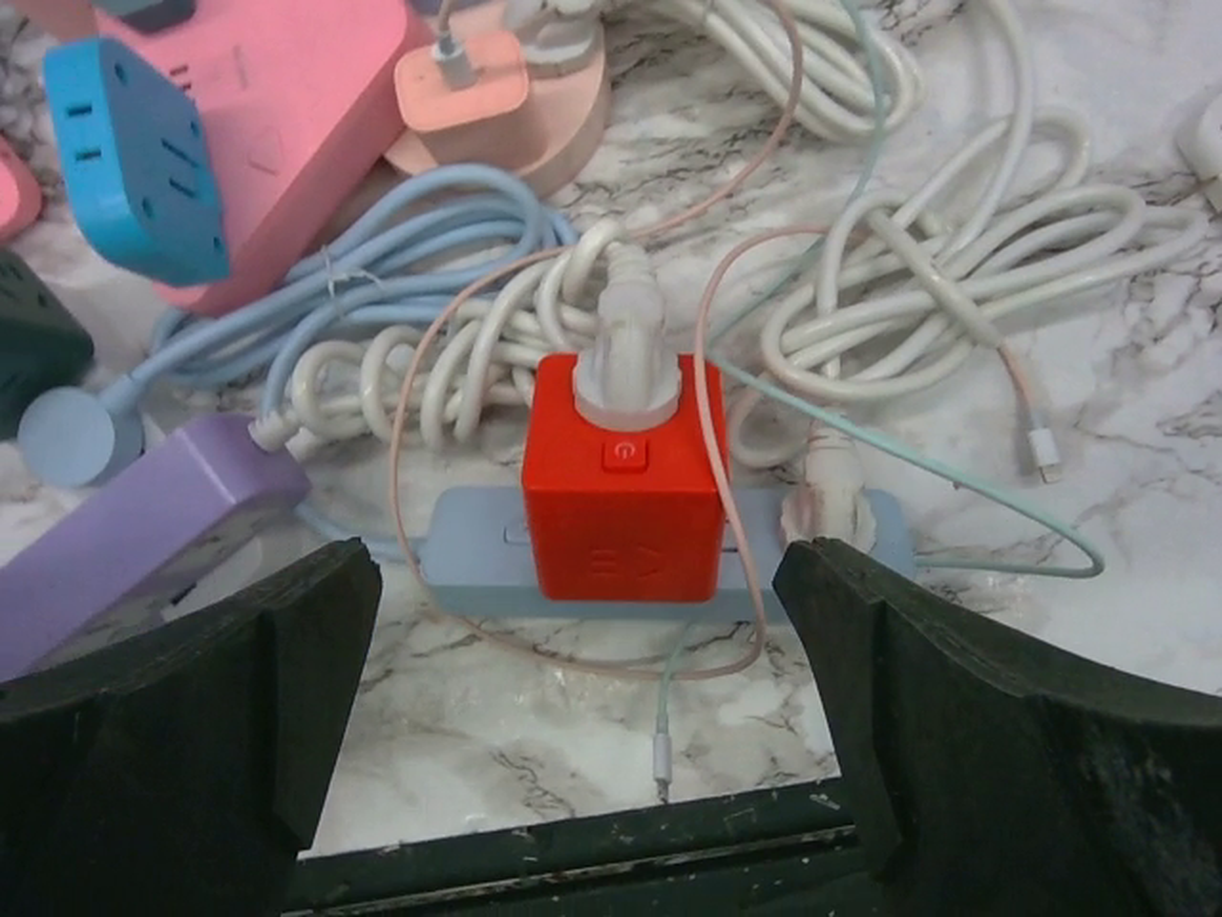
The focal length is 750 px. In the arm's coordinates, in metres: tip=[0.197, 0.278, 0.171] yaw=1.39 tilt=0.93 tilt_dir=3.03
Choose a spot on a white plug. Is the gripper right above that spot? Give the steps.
White plug: pixel (625, 381)
Going straight down, the gripper lands at: (620, 543)
Offset right in the picture ≈ 0.003 m
Offset up in the picture ≈ 0.046 m
Picture right, in the arm's axes = (cos(yaw), sin(yaw)) = (cos(1.39), sin(1.39)) = (0.180, 0.984)
Picture up, in the arm's axes = (-sin(yaw), cos(yaw)) = (-0.984, 0.180)
Move = offset right × picture right + offset up × picture up = 0.003 × (0.180, 0.984) + 0.046 × (-0.984, 0.180) = (-0.045, 0.011) m
Target = tip + move = (0.197, 0.278) + (-0.045, 0.011) = (0.152, 0.289) m
Length of the move = √((-0.045)² + 0.011²) = 0.046 m
Lined up (within 0.02 m)? 0.046 ≥ 0.02, so no
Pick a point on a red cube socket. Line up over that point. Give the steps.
Red cube socket: pixel (625, 516)
Going straight down, the gripper lands at: (620, 543)
Offset right in the picture ≈ 0.002 m
Offset up in the picture ≈ 0.008 m
Picture right, in the arm's axes = (cos(yaw), sin(yaw)) = (cos(1.39), sin(1.39)) = (0.180, 0.984)
Picture up, in the arm's axes = (-sin(yaw), cos(yaw)) = (-0.984, 0.180)
Move = offset right × picture right + offset up × picture up = 0.002 × (0.180, 0.984) + 0.008 × (-0.984, 0.180) = (-0.008, 0.003) m
Target = tip + move = (0.197, 0.278) + (-0.008, 0.003) = (0.189, 0.281) m
Length of the move = √((-0.008)² + 0.003²) = 0.009 m
Already lined up (within 0.02 m)? 0.009 < 0.02, so yes
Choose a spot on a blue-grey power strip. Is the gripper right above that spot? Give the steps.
Blue-grey power strip: pixel (478, 562)
Going straight down, the gripper lands at: (620, 543)
Offset right in the picture ≈ -0.054 m
Offset up in the picture ≈ -0.008 m
Picture right, in the arm's axes = (cos(yaw), sin(yaw)) = (cos(1.39), sin(1.39)) = (0.180, 0.984)
Picture up, in the arm's axes = (-sin(yaw), cos(yaw)) = (-0.984, 0.180)
Move = offset right × picture right + offset up × picture up = -0.054 × (0.180, 0.984) + (-0.008) × (-0.984, 0.180) = (-0.002, -0.055) m
Target = tip + move = (0.197, 0.278) + (-0.002, -0.055) = (0.195, 0.223) m
Length of the move = √((-0.002)² + (-0.055)²) = 0.055 m
Lined up (within 0.02 m)? 0.055 ≥ 0.02, so no
